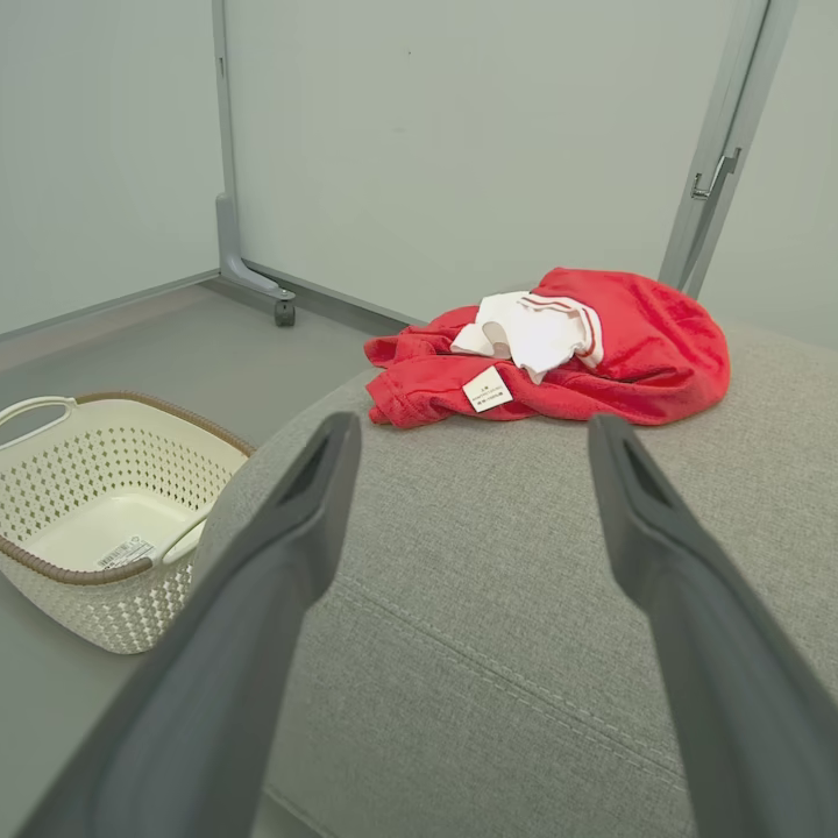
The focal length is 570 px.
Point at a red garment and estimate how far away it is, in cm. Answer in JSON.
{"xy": [631, 362], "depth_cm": 37.2}
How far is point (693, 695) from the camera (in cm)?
6.6
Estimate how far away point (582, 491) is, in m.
0.316
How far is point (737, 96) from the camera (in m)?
0.703
